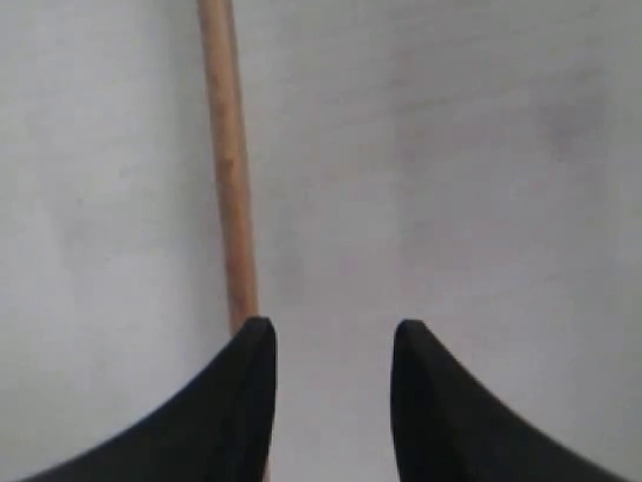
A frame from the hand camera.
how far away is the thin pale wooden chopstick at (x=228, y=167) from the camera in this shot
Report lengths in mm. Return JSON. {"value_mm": 139}
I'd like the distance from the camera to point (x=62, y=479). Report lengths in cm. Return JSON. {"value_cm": 6.5}
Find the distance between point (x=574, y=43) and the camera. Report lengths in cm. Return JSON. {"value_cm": 14.0}
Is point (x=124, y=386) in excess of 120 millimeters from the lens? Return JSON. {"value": true}
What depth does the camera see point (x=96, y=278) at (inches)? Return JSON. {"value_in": 5.6}
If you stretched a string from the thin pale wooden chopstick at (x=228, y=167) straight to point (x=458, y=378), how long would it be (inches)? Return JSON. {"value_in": 2.9}
